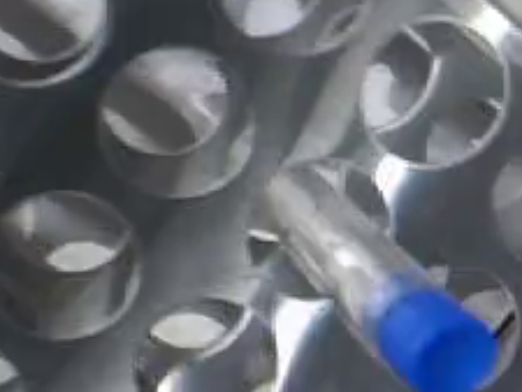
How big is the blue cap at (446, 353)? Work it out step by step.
Physical span: about 1.5 cm
Edges: (394, 301), (481, 388)
Span in pixels = sqrt((481 - 394)^2 + (388 - 301)^2) = 123 px
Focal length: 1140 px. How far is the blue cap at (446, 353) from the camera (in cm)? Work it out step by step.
Distance from the camera = focal length * physical span / span in pixels = 1140 * 1.5 / 123 = 13.9 cm
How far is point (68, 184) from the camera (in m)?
0.159
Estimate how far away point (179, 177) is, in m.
0.163
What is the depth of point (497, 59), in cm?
16.4
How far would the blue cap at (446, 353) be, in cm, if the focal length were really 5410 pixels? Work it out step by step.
Distance from the camera = focal length * physical span / span in pixels = 5410 * 1.5 / 123 = 66.0 cm
